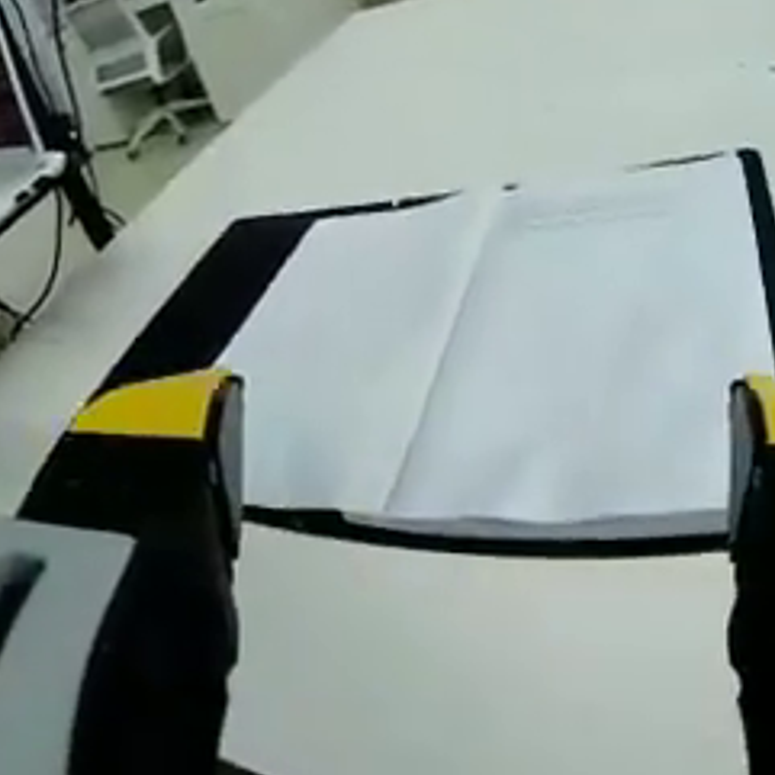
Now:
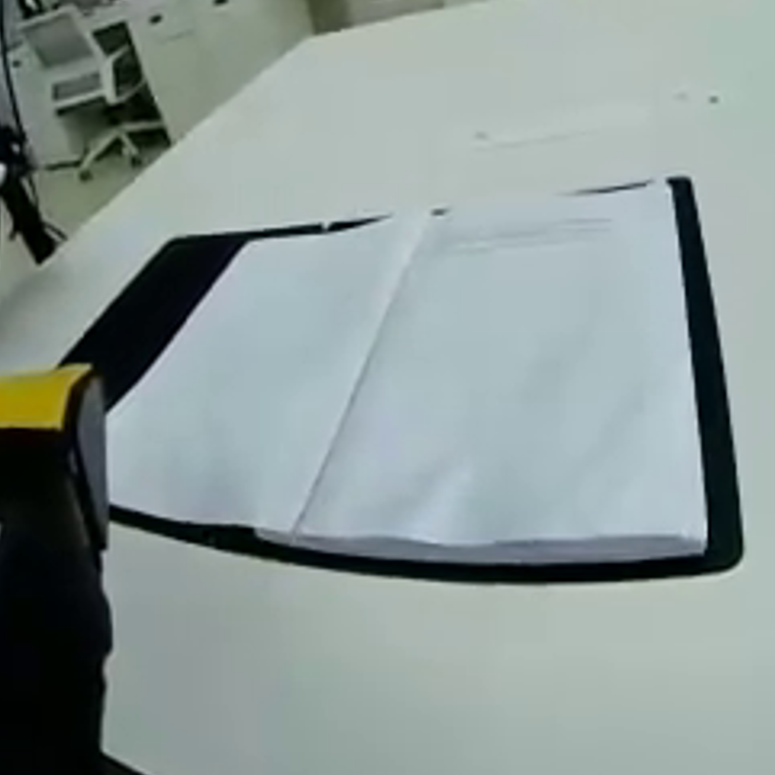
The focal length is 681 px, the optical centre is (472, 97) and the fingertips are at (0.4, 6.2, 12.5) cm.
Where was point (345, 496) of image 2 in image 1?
[432, 477]
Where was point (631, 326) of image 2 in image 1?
[710, 300]
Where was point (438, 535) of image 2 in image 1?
[525, 513]
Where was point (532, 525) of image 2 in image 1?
[617, 501]
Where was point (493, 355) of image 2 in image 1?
[574, 331]
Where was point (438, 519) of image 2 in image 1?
[524, 497]
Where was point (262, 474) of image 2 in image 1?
[347, 457]
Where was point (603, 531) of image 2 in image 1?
[687, 505]
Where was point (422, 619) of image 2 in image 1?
[508, 596]
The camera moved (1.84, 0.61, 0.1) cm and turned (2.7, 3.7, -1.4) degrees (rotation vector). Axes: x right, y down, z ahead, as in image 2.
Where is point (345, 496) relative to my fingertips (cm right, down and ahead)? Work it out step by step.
In image 1: (432, 477)
Lens distortion: too large to triangulate
Depth by eye ~ 28.3 cm
Right of the camera ~ -6.1 cm
Down from the camera ~ 19.2 cm
Offset = (right, down, depth) - fingertips = (-6.1, 19.2, 28.3) - (0.4, 6.2, 12.5) = (-6.5, 13.0, 15.8) cm
Would the fingertips close on that exact spot? no
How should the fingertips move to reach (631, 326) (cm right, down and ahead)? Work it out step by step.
In image 1: (710, 300)
Lens distortion: too large to triangulate
Depth by eye ~ 35.1 cm
Right of the camera ~ 8.7 cm
Down from the camera ~ 12.5 cm
Offset = (right, down, depth) - fingertips = (8.7, 12.5, 35.1) - (0.4, 6.2, 12.5) = (8.3, 6.3, 22.6) cm
Would the fingertips close on that exact spot? no
